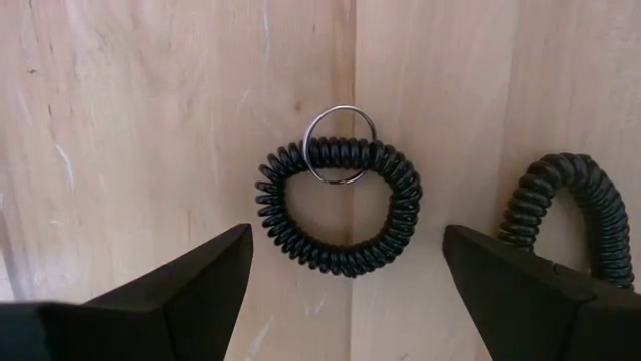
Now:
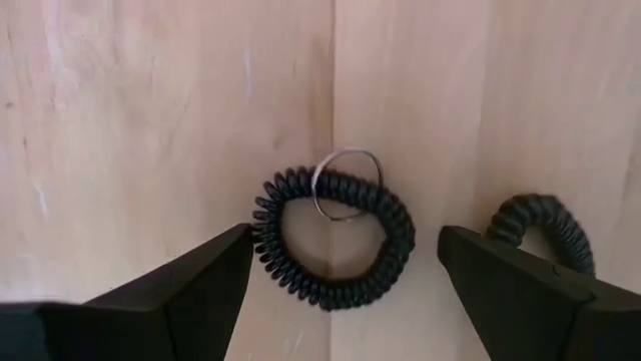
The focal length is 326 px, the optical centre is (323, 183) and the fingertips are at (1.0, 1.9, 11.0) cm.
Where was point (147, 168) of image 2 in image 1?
[167, 134]
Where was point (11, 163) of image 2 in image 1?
[39, 131]
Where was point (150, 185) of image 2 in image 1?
[171, 150]
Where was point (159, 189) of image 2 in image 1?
[179, 154]
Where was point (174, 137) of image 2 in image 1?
[193, 102]
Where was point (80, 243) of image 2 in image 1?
[105, 210]
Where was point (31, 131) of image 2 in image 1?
[55, 98]
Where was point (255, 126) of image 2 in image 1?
[275, 91]
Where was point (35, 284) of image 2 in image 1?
[66, 250]
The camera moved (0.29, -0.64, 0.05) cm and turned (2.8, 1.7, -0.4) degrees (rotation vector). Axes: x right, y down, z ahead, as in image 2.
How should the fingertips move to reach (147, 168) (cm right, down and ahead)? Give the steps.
Same point in image 1: (167, 134)
Lens distortion: small
With the camera's turn undone = (167, 134) rotated by (-2.8, -1.7, 0.4) degrees = (156, 148)
Disparity in y = 148 - 168 = -20 px
Pixels from centre = 148 - 183 = -35 px
Depth = (focal length * move down - pixels from centre * move ahead) / disparity = (326 * (-0.64) - (-35) * 0.05) / (-20) = (-208.64 - (-1.75)) / (-20) = -206.89 / (-20) = 10.3 cm
Right of the camera = (x - centre x) * depth / focal length = (147 - 323) * 10.3 / 326 = -5.6 cm
Down from the camera = (y - centre y) * depth / focal length = (168 - 183) * 10.3 / 326 = -0.5 cm
Offset = (right, down, depth) - fingertips = (-5.6, -0.5, 10.3) - (1.0, 1.9, 11.0) = (-6.6, -2.4, -0.7) cm
Between the fingers? no
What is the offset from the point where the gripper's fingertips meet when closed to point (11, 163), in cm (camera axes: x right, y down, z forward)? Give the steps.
Same point in image 1: (39, 131)
Lens distortion: small
With the camera's turn undone = (39, 131) rotated by (-2.8, -1.7, 0.4) degrees = (24, 144)
Disparity in y = 144 - 163 = -19 px
Pixels from centre = 144 - 183 = -39 px
Depth = (focal length * move down - pixels from centre * move ahead) / disparity = (326 * (-0.64) - (-39) * 0.05) / (-19) = (-208.64 - (-1.95)) / (-19) = -206.69 / (-19) = 10.9 cm
Right of the camera ~ -10.6 cm
Down from the camera ~ -0.7 cm
Offset = (right, down, depth) - fingertips = (-10.6, -0.7, 10.9) - (1.0, 1.9, 11.0) = (-11.6, -2.6, -0.1) cm
Between the fingers? no
